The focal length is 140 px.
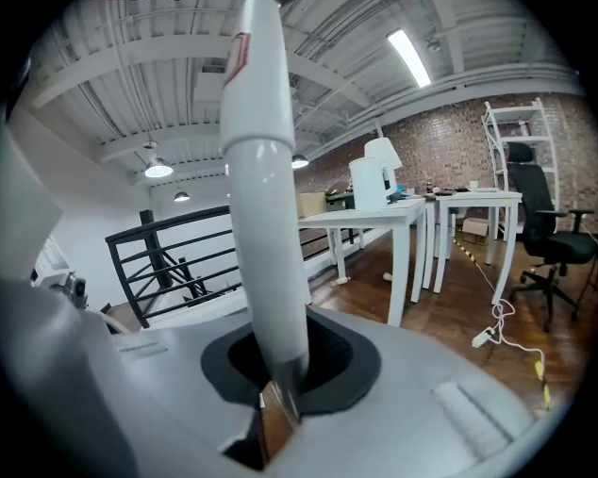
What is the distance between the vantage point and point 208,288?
5154 mm

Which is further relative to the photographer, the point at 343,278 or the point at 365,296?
the point at 343,278

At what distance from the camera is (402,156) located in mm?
2364

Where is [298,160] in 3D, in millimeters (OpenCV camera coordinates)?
(-7, -1809, 3026)

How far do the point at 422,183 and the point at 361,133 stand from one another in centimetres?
185.5

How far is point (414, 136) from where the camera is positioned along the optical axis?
200.5cm

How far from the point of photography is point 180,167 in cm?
325.5

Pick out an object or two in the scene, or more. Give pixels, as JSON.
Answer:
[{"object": "white broom handle", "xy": [257, 187]}]

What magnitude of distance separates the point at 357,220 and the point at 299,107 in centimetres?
271.0

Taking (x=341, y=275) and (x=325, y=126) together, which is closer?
(x=341, y=275)

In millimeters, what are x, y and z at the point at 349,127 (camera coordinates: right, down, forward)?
(1227, -2671, 2786)

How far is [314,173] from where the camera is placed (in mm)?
4571

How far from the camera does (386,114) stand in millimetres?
2220

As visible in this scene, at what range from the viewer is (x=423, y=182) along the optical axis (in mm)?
2212

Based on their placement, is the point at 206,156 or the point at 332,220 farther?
the point at 206,156

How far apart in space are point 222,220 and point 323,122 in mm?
5132

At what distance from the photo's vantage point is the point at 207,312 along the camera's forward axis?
1092 millimetres

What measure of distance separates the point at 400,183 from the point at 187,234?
275.42 inches
